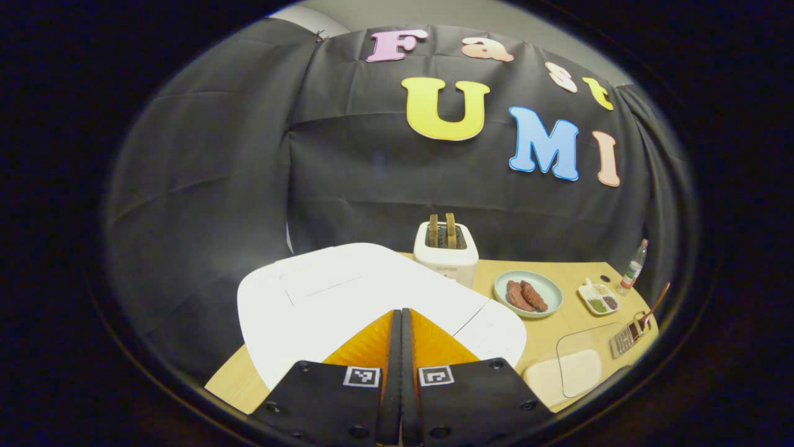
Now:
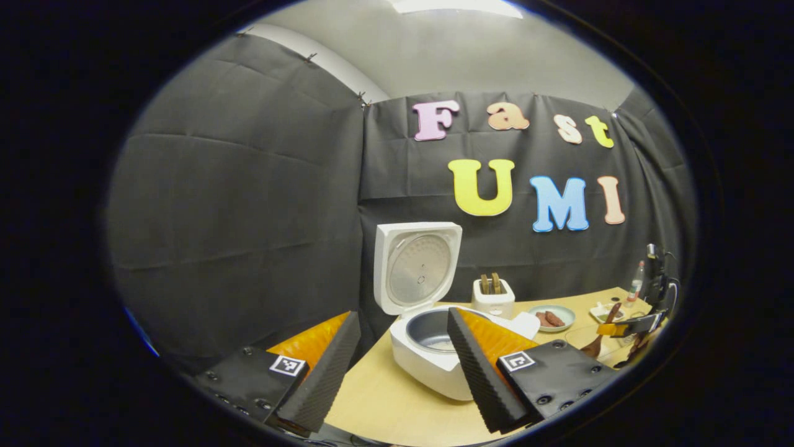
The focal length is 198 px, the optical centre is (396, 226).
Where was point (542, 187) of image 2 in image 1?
[524, 120]
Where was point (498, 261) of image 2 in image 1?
[460, 200]
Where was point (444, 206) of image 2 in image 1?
[393, 128]
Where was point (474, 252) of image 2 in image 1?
[428, 185]
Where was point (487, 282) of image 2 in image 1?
[437, 226]
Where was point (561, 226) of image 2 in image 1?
[545, 169]
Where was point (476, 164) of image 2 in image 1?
[439, 83]
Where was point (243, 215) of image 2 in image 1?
[152, 158]
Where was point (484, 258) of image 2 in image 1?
[442, 194]
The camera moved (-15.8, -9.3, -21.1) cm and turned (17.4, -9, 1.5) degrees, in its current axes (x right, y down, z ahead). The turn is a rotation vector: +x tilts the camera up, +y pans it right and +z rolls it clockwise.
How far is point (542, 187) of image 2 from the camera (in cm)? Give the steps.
Same point in image 1: (524, 120)
Lens distortion: too large to triangulate
Depth by eye ≈ 79.8 cm
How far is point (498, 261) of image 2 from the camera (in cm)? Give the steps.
Same point in image 1: (460, 200)
Lens distortion: too large to triangulate
Depth by eye ≈ 88.3 cm
